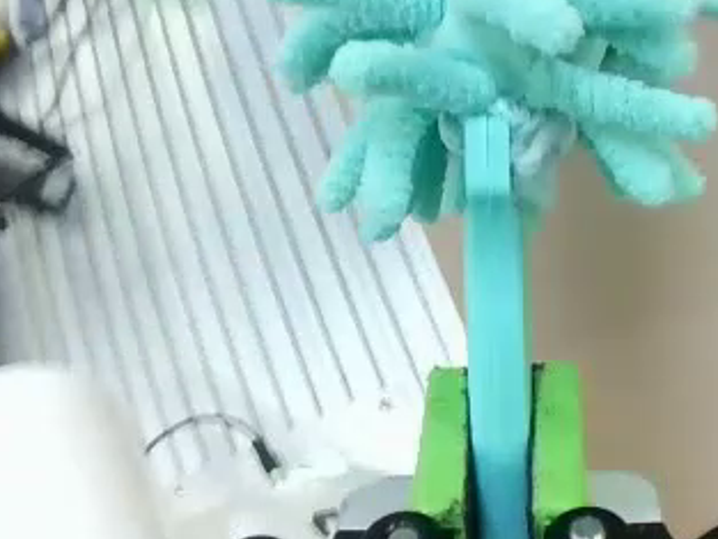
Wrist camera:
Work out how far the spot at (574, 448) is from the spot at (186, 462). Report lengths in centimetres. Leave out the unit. 66
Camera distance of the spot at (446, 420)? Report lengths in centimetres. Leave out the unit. 13
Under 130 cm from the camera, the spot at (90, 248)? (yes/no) Yes.
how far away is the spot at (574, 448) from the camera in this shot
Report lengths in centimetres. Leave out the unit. 12
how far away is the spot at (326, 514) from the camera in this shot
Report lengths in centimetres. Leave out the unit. 54
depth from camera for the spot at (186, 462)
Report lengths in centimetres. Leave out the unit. 73
